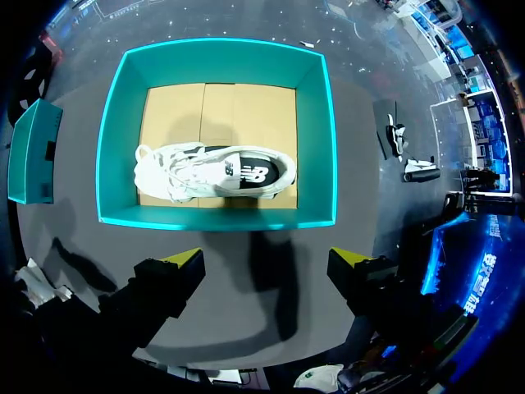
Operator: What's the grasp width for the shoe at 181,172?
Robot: 2.9 in.
